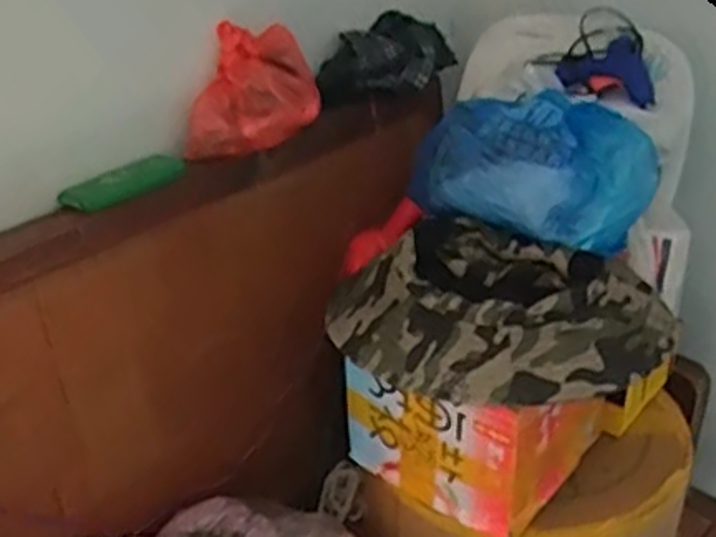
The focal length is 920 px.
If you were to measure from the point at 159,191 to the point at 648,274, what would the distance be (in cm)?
57.6

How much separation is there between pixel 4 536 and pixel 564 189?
2.340 ft

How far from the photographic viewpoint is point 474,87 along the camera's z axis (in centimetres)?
127.9

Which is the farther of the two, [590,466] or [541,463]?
[590,466]

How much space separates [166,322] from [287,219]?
210 millimetres

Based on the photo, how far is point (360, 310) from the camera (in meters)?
1.03

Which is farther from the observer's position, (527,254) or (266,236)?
(266,236)

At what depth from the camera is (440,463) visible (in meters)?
1.00

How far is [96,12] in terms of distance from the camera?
1.04 metres

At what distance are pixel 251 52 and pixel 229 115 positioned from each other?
3.54 inches

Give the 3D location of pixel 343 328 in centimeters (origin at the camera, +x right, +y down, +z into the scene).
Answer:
(-1.6, 6.7, 101.2)

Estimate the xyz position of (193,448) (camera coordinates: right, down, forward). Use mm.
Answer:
(-204, 222, 1125)

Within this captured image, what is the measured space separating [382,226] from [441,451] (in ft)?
1.26

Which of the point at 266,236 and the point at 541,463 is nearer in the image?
the point at 541,463

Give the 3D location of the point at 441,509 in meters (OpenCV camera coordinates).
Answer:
(0.095, 0.274, 1.041)

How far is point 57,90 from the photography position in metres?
1.03

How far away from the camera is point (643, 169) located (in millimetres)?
1017

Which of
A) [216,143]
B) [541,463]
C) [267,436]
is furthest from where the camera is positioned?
[267,436]

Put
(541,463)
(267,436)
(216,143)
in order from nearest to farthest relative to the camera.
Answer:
(541,463) < (216,143) < (267,436)

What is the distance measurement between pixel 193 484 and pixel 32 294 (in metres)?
0.34

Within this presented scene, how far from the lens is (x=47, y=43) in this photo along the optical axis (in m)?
1.00

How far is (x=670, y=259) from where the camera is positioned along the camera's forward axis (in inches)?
43.52

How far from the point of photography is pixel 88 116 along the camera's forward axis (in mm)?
1085
